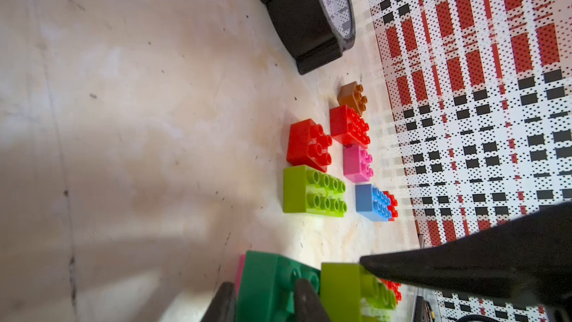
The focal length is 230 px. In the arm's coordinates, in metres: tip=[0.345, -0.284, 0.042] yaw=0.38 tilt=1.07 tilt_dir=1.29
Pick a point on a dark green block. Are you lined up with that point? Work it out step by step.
Dark green block: at (271, 272)
Going straight down, the gripper lands at: (262, 292)
Gap right in the image: about 0.001 m
Gap up in the image: about 0.007 m
Image right, in the arm's axes = (cos(yaw), sin(yaw)) = (cos(0.38), sin(0.38)) = (0.929, 0.371)
Image up, in the arm's axes = (-sin(yaw), cos(yaw)) = (-0.371, 0.929)
Move = gap right * image right + gap up * image up = 0.001 * (0.929, 0.371) + 0.007 * (-0.371, 0.929) = (-0.002, 0.007) m
New position = tip + move = (0.345, -0.284) + (-0.002, 0.007) = (0.343, -0.277) m
Distance to move = sqrt((-0.002)^2 + 0.007^2) = 0.007 m
Lined up (within 0.02 m)? 0.007 < 0.02, so yes
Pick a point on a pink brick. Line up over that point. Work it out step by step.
Pink brick: at (358, 159)
Going straight down, the gripper lands at: (262, 292)
Gap right in the image: about 0.178 m
Gap up in the image: about 0.098 m
Image right, in the arm's axes = (cos(yaw), sin(yaw)) = (cos(0.38), sin(0.38)) = (0.929, 0.371)
Image up, in the arm's axes = (-sin(yaw), cos(yaw)) = (-0.371, 0.929)
Move = gap right * image right + gap up * image up = 0.178 * (0.929, 0.371) + 0.098 * (-0.371, 0.929) = (0.129, 0.157) m
New position = tip + move = (0.345, -0.284) + (0.129, 0.157) = (0.474, -0.127) m
Distance to move = sqrt(0.129^2 + 0.157^2) = 0.203 m
Lined up already (within 0.02 m)? 0.203 >= 0.02, so no
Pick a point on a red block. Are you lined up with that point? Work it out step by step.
Red block: at (349, 127)
Going straight down, the gripper lands at: (262, 292)
Gap right in the image: about 0.150 m
Gap up in the image: about 0.123 m
Image right, in the arm's axes = (cos(yaw), sin(yaw)) = (cos(0.38), sin(0.38)) = (0.929, 0.371)
Image up, in the arm's axes = (-sin(yaw), cos(yaw)) = (-0.371, 0.929)
Move = gap right * image right + gap up * image up = 0.150 * (0.929, 0.371) + 0.123 * (-0.371, 0.929) = (0.094, 0.170) m
New position = tip + move = (0.345, -0.284) + (0.094, 0.170) = (0.439, -0.114) m
Distance to move = sqrt(0.094^2 + 0.170^2) = 0.194 m
Lined up (within 0.02 m)? 0.194 >= 0.02, so no
